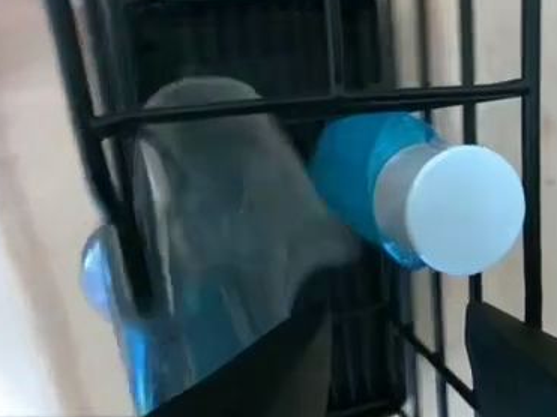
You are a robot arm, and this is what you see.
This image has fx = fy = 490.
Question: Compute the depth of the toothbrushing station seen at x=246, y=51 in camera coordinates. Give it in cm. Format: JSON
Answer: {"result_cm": 19}

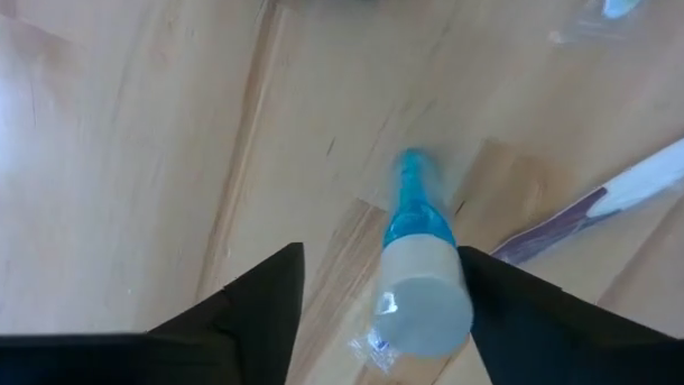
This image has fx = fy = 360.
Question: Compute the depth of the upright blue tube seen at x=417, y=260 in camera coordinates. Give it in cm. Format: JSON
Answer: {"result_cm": 8}

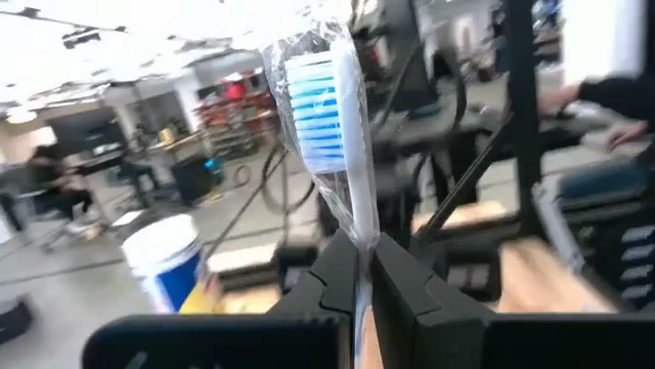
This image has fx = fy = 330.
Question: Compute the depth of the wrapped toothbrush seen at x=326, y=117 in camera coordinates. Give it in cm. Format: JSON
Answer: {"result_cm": 9}

